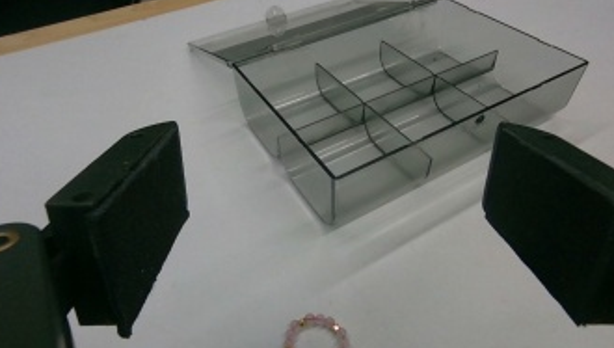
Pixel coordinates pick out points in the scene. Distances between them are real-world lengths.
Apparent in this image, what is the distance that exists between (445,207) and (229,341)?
0.133 m

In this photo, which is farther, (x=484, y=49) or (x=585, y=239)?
(x=484, y=49)

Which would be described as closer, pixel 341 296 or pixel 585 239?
pixel 585 239

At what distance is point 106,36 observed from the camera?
0.396 meters

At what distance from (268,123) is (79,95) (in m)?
0.187

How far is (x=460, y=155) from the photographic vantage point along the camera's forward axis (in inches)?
9.18

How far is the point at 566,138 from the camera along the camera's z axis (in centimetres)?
26.0

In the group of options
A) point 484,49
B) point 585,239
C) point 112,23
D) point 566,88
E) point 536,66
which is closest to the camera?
point 585,239

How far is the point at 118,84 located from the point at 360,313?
0.891ft

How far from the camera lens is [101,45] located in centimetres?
38.4

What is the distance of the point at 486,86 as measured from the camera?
0.987 ft

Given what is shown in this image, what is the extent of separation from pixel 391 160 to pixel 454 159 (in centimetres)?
5.8

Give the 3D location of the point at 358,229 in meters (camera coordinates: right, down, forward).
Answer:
(0.027, 0.030, 0.218)

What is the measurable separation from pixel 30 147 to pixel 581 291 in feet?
1.056

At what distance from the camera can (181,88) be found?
324 mm

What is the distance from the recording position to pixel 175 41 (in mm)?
381

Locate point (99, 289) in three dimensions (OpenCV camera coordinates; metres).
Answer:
(-0.037, 0.020, 0.072)

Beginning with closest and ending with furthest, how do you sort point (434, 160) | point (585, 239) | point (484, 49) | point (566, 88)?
point (585, 239) < point (434, 160) < point (566, 88) < point (484, 49)

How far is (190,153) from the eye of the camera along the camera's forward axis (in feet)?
0.880

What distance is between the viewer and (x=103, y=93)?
0.324m

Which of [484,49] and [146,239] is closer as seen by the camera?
[146,239]

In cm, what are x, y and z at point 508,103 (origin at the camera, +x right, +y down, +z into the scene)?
(11.1, -3.9, 22.0)

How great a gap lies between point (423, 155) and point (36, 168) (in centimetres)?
24.5
